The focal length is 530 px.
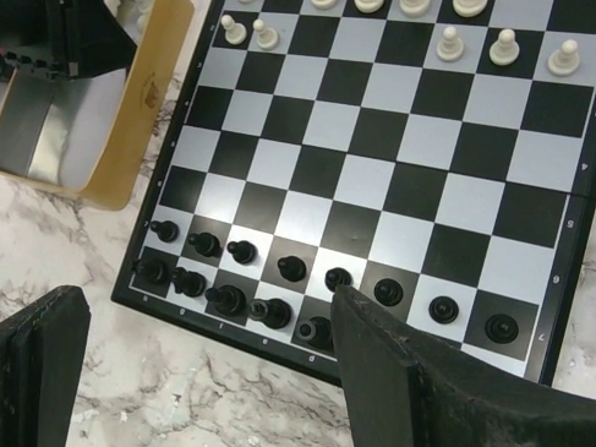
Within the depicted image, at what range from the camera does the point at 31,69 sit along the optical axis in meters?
0.362

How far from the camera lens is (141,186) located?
0.412m

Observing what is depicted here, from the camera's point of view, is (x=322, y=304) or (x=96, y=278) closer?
(x=322, y=304)

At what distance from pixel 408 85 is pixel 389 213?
0.279ft

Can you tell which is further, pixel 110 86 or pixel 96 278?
pixel 110 86

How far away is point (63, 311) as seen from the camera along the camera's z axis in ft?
0.395

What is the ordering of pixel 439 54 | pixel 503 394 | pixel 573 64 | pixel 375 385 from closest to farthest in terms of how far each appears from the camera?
pixel 503 394, pixel 375 385, pixel 573 64, pixel 439 54

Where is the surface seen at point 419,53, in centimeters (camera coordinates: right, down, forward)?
(7.6, -11.0, 35.7)

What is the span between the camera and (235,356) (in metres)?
0.360

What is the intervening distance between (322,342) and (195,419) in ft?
0.361

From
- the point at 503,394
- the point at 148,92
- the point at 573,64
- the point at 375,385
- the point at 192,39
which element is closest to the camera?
the point at 503,394

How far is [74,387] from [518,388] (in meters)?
0.103

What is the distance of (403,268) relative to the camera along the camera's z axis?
32.8 cm

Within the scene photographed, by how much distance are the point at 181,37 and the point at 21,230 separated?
0.710 ft

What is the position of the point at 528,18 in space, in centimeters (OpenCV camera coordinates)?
(13.7, -12.4, 34.3)

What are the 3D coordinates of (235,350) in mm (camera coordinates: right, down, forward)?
(-44, 87, 361)

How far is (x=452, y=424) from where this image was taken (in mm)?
73

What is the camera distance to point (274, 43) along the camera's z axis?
1.267 ft

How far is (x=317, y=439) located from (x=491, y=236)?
161mm

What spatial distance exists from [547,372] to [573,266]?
0.059m

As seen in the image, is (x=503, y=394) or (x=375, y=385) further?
(x=375, y=385)

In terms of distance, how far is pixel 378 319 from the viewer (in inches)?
4.55

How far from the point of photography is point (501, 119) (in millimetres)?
333
